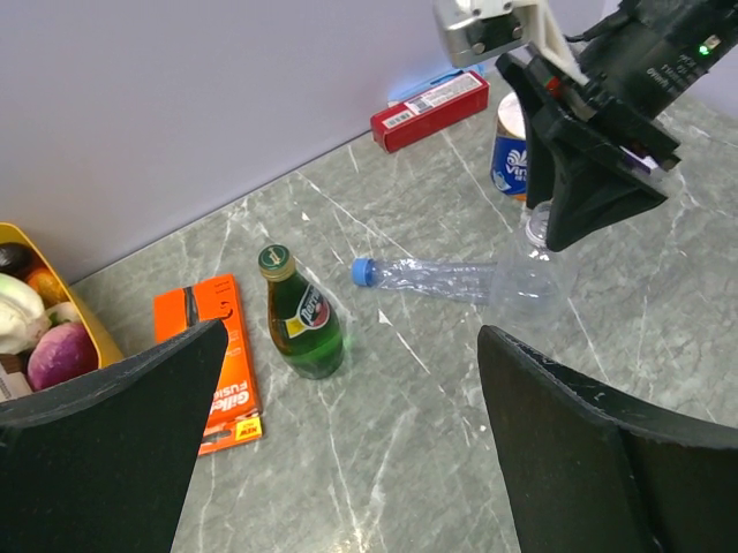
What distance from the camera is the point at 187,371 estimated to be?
0.120m

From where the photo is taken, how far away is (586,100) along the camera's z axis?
0.748 ft

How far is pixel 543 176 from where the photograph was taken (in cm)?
32.8

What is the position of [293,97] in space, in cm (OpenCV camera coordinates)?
(-10.1, -24.9, 61.5)

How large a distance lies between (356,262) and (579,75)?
1.113 ft

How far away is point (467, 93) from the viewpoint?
67.8 centimetres

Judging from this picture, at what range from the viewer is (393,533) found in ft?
1.330

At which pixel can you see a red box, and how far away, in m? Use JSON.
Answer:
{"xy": [428, 110], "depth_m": 0.666}

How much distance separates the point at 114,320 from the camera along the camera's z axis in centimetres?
56.6

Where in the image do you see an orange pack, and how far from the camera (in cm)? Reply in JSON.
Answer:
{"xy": [239, 385], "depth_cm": 47.6}

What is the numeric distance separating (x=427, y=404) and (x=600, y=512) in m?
0.409

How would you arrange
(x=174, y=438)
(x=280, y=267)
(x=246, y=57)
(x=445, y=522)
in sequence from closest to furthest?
(x=174, y=438)
(x=280, y=267)
(x=445, y=522)
(x=246, y=57)

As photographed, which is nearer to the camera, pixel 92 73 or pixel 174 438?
pixel 174 438

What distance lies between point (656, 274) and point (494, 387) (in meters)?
0.496

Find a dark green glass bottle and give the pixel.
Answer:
(302, 328)

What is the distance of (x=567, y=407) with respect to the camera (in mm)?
82

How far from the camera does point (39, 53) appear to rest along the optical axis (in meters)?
0.428

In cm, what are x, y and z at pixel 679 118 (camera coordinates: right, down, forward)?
(46.4, -24.0, 66.3)

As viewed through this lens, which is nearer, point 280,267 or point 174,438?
point 174,438

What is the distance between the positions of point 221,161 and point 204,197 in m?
0.061
